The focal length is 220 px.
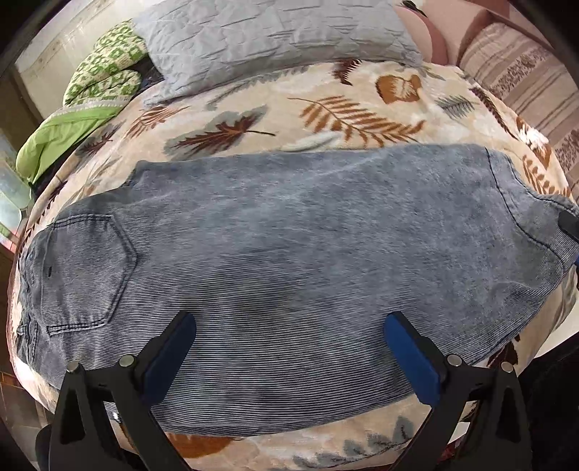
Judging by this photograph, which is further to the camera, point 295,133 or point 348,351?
point 295,133

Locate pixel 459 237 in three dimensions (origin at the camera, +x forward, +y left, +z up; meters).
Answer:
(0.136, -0.133, 0.009)

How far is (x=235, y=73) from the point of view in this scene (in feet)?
1.071

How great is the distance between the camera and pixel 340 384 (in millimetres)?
103

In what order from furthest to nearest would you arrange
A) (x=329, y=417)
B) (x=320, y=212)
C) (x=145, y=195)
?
(x=145, y=195) > (x=320, y=212) > (x=329, y=417)

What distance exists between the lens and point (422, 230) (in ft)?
0.461

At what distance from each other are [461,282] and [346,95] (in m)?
0.300

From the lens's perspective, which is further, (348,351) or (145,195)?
(145,195)

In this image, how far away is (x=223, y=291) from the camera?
134mm

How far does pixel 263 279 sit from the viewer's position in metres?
0.135

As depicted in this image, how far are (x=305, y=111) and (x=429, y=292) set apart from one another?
259mm

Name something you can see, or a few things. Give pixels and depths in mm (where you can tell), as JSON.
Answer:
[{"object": "leaf-patterned blanket", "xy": [344, 109], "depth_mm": 252}, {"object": "green patterned cloth", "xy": [105, 69]}, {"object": "pants", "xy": [290, 261], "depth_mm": 138}, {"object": "grey pillow", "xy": [275, 36]}, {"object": "back pocket", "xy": [87, 268]}]

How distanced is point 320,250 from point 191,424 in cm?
14.2

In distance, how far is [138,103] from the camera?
1.203 ft

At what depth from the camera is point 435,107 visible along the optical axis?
0.216 metres

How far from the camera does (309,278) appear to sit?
0.133 m

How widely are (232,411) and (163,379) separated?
58 millimetres

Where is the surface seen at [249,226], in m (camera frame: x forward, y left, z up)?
(0.151, 0.027, 0.016)
